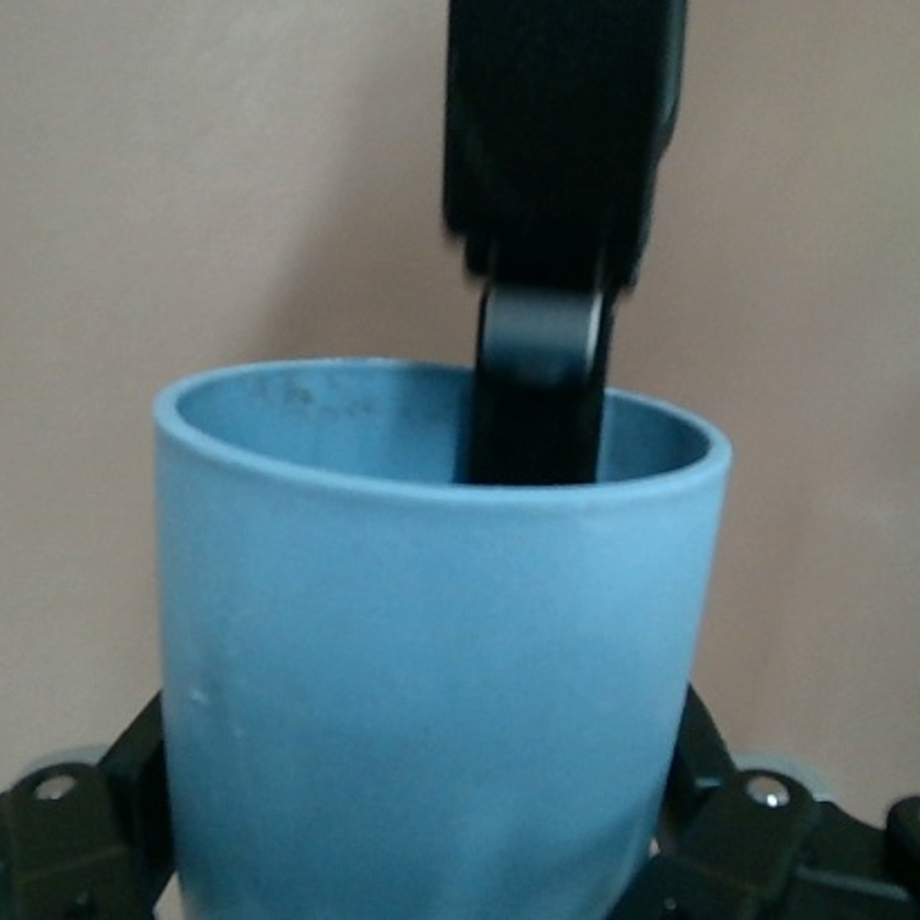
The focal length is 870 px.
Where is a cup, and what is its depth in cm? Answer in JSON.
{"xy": [426, 668], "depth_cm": 9.3}
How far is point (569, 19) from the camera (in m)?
0.120
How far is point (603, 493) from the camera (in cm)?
9.2
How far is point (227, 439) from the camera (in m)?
0.128
